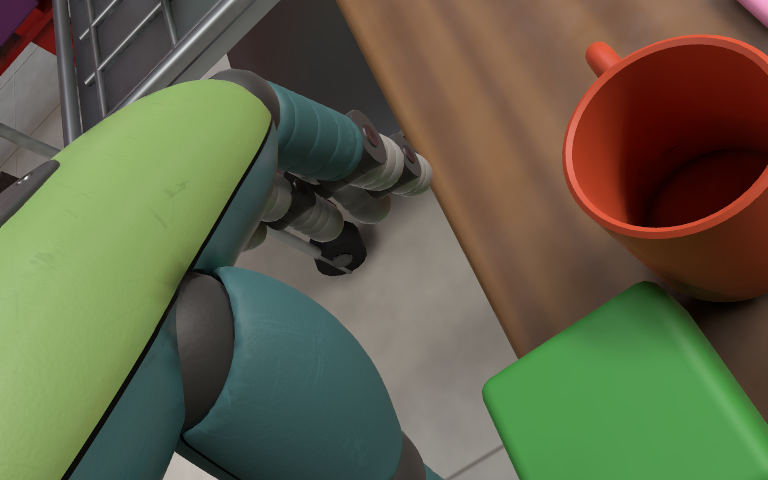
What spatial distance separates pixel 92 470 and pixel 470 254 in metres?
0.337

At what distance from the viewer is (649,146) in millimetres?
320

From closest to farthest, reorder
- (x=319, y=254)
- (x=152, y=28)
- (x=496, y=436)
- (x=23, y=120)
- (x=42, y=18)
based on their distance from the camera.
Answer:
(x=152, y=28) → (x=496, y=436) → (x=319, y=254) → (x=42, y=18) → (x=23, y=120)

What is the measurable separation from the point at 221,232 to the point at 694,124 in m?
0.265

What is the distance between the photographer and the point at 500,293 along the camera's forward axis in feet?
1.252

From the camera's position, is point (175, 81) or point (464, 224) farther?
point (175, 81)

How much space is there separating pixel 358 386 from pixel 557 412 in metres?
0.199

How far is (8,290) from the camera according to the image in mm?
82

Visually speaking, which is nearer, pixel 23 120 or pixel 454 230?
pixel 454 230

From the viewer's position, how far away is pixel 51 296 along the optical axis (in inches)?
3.25

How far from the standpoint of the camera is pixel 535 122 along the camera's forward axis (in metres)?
0.406

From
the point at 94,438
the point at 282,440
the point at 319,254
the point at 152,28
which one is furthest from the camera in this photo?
the point at 319,254

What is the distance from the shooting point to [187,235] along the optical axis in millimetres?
101

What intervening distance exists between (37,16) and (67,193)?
267.5cm

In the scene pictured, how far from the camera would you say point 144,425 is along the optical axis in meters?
0.084

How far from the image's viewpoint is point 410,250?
4.843 feet

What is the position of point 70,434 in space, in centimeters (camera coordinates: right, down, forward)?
(-3.3, 2.0, 7.5)

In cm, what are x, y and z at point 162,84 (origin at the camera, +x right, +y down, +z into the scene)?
(-30.9, -21.7, 100.8)

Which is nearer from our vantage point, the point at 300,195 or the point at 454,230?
the point at 300,195

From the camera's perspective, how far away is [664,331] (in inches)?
10.81

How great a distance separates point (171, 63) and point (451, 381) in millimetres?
725

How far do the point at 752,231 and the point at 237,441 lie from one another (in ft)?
0.695

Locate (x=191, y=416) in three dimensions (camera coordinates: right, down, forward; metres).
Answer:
(-0.026, 0.024, 0.098)
